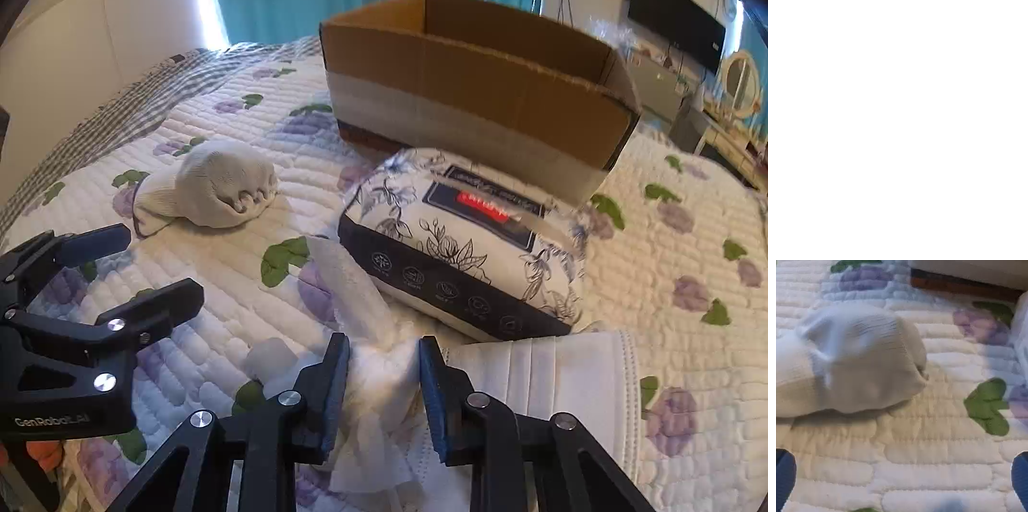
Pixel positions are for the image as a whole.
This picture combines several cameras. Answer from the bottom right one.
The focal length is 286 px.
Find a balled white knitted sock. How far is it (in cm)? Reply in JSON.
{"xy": [835, 365], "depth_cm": 13.6}
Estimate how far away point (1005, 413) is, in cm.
16.7
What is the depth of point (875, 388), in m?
0.146
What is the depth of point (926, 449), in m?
0.153
